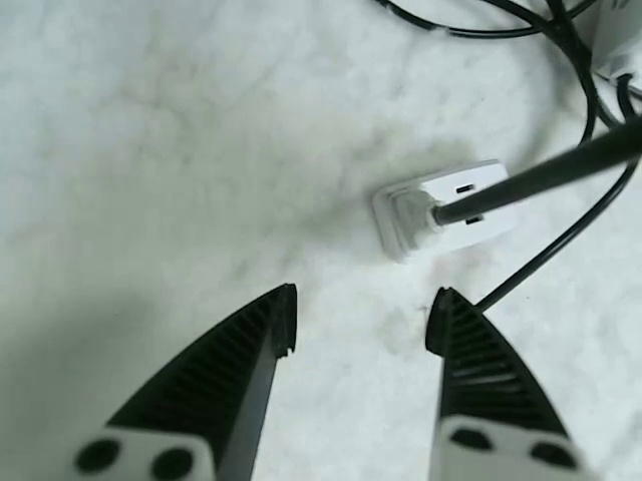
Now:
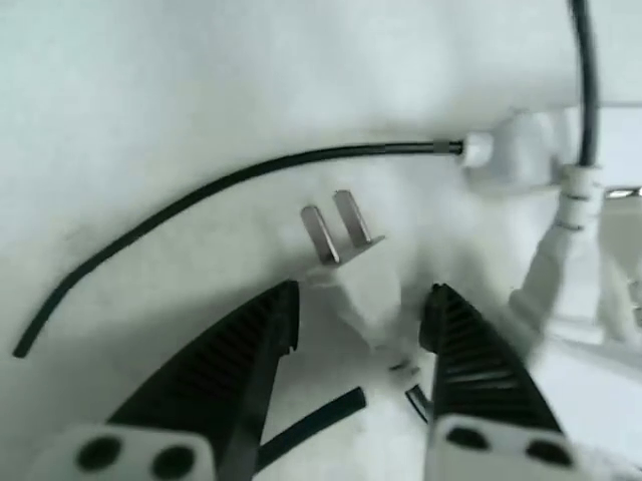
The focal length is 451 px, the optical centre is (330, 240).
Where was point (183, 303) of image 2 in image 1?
out of view
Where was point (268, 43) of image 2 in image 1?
out of view
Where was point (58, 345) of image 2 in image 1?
out of view
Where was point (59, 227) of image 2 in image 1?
out of view
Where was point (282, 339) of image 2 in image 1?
on the gripper
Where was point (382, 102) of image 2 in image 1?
out of view
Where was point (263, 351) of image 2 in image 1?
on the gripper
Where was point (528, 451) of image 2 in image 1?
on the gripper
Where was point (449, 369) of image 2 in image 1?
on the gripper
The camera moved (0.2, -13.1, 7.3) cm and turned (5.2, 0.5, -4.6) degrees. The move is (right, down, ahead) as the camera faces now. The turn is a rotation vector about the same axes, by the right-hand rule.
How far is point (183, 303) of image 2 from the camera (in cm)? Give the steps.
In image 1: out of view, so can't triangulate
Depth ≈ 12.3 cm
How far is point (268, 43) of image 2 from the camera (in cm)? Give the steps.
In image 1: out of view, so can't triangulate
Depth ≈ 13.7 cm
